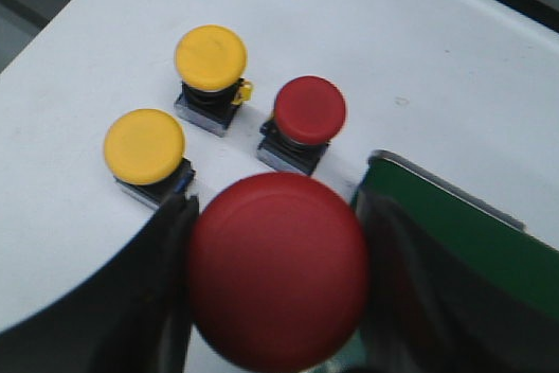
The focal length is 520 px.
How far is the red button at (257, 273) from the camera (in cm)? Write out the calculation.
True span ~ 3.5 cm
Edges: (187, 276), (366, 269)
Apparent span = sqrt((366 - 187)**2 + (276 - 269)**2) = 179 px
Depth = focal length * true span / apparent span = 520 * 3.5 / 179 = 10.2 cm
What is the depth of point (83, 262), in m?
0.296
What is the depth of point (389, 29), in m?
0.380
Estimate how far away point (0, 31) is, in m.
1.183
